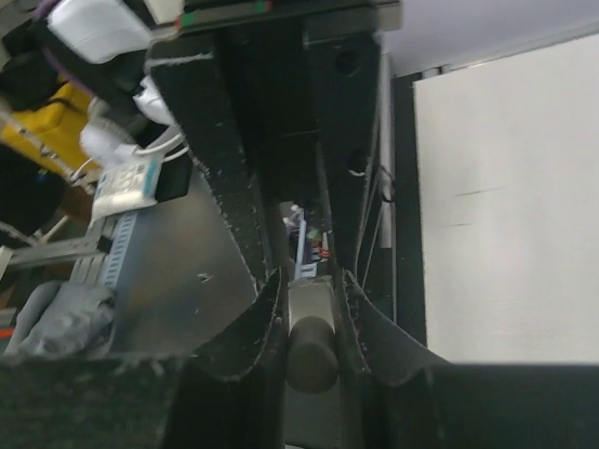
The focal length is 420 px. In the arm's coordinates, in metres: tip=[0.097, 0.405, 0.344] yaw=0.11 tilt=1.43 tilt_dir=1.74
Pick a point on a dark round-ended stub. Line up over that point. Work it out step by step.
Dark round-ended stub: at (310, 352)
Where the gripper would land: (452, 407)
Gap right in the picture ≈ 0.008 m (measured parallel to the ground, though from here the point appears left of the landing spot)
Gap up in the picture ≈ -0.030 m (measured parallel to the ground, though from here the point appears above the landing spot)
Picture right, in the arm's axes = (cos(yaw), sin(yaw)) = (cos(0.11), sin(0.11)) = (0.994, 0.110)
Picture up, in the arm's axes = (-sin(yaw), cos(yaw)) = (-0.110, 0.994)
Move = gap right · picture right + gap up · picture up = 0.008 · (0.994, 0.110) + (-0.030) · (-0.110, 0.994) = (0.011, -0.029) m
Goal = tip + move = (0.097, 0.405) + (0.011, -0.029) = (0.108, 0.376) m
Distance to move = √(0.011² + (-0.029)²) = 0.031 m
Lined up before moving (within 0.02 m)? 0.031 ≥ 0.02, so no
